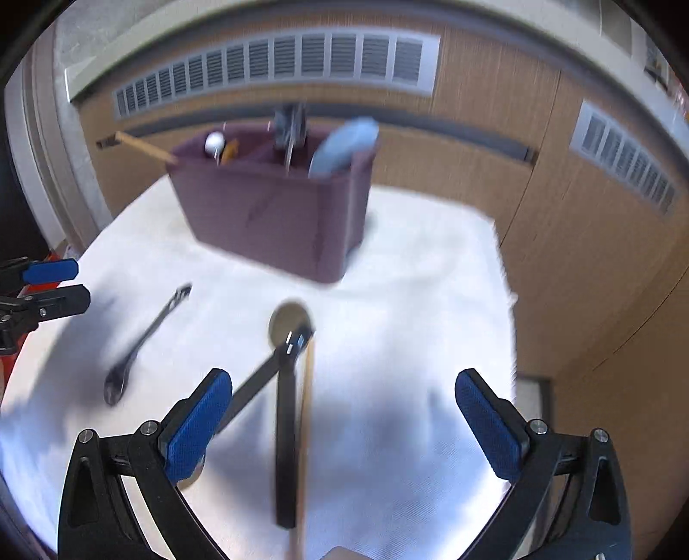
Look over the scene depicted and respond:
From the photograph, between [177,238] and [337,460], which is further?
[177,238]

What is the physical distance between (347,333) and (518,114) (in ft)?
1.036

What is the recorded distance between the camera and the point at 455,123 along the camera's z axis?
0.819 feet

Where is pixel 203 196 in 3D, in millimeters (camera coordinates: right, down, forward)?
(-119, -81, 193)

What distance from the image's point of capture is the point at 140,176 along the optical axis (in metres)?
0.410

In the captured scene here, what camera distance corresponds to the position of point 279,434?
0.472 feet

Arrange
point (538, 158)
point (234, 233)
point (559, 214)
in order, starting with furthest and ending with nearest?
1. point (559, 214)
2. point (538, 158)
3. point (234, 233)

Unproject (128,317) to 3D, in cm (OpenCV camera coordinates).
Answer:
(-20.4, 2.4, 19.0)

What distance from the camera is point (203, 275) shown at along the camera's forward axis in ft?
0.744

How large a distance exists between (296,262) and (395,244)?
0.341 ft

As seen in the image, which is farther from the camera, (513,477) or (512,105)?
(512,105)

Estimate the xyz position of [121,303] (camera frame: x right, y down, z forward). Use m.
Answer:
(-0.225, 0.011, 0.199)

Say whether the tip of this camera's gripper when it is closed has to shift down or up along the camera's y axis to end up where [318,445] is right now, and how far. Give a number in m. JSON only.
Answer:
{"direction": "down", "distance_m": 0.056}

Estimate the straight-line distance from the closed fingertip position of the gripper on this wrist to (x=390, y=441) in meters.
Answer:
0.062

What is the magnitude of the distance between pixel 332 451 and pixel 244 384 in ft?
0.241

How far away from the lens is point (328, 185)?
146 millimetres

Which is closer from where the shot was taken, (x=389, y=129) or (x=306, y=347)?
(x=306, y=347)

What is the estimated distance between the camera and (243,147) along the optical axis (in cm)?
22.4

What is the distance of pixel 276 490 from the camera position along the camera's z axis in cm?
12.0

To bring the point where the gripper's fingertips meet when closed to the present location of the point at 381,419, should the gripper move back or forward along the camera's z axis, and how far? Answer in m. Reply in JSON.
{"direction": "forward", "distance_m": 0.021}

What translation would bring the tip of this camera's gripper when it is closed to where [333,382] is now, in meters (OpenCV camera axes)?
(-0.008, 0.024, 0.039)

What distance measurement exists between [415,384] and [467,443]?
55 millimetres

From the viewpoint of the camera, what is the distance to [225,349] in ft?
0.591

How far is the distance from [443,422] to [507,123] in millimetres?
323

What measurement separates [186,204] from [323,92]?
20.9cm

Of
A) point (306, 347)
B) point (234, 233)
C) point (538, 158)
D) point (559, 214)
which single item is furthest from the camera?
point (559, 214)

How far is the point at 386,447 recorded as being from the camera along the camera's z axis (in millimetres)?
138
